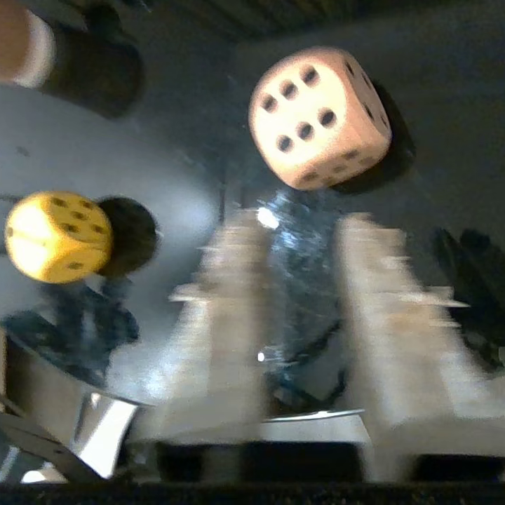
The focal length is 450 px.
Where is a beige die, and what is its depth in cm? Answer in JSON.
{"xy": [320, 128], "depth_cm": 18.9}
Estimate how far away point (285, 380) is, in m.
0.257
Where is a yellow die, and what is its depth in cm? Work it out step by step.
Position in the image: (59, 236)
Edges: (5, 237), (111, 237)
Span in pixels = 111 - 5 = 106 px
True span ≈ 7.1 cm
Distance = focal length * true span / span in pixels = 450 * 7.1 / 106 = 30.1 cm
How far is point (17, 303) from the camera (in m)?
0.407
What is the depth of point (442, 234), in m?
0.210
